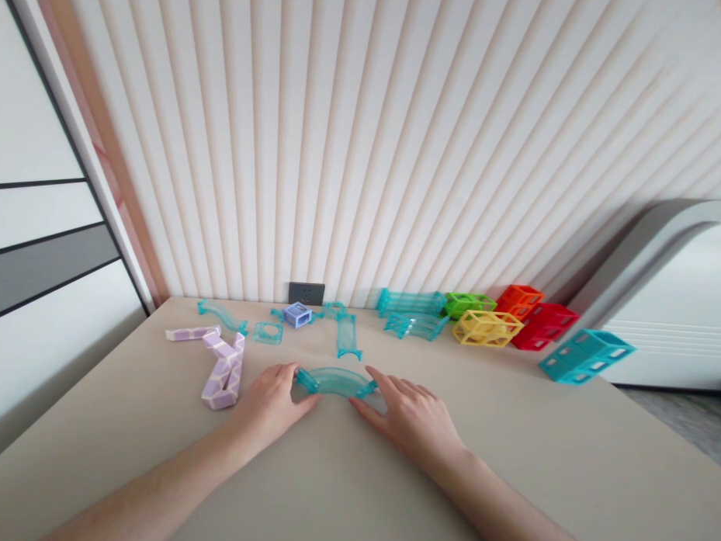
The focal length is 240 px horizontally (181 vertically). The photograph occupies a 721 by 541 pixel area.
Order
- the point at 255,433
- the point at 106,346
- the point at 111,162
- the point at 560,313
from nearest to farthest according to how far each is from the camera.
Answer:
the point at 255,433 < the point at 111,162 < the point at 106,346 < the point at 560,313

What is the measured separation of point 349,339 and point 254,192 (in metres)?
0.437

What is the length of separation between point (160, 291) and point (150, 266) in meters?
0.106

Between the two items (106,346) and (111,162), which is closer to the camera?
(111,162)

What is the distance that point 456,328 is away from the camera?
2.068 feet

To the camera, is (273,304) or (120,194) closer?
(120,194)

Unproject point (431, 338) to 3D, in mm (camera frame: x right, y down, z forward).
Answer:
(144, 197, 584)

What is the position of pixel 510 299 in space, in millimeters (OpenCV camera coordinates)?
(343, 90, 676)

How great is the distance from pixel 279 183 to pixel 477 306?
574mm

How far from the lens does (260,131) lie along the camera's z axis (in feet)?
1.147

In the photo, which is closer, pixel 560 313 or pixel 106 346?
pixel 106 346

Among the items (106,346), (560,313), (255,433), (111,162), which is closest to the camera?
(255,433)

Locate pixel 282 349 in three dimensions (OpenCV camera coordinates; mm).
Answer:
(-157, 210, 467)

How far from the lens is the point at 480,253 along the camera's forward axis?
1.950 feet

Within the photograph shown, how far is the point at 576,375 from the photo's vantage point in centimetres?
57.1

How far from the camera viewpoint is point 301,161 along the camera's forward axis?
0.396m

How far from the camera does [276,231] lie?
478 millimetres

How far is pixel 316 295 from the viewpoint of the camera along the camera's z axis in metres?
0.606

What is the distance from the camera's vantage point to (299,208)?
1.489 ft

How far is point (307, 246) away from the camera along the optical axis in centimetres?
51.2

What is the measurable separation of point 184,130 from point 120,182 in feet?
0.596

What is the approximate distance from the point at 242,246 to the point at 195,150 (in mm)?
246

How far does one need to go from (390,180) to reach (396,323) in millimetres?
389
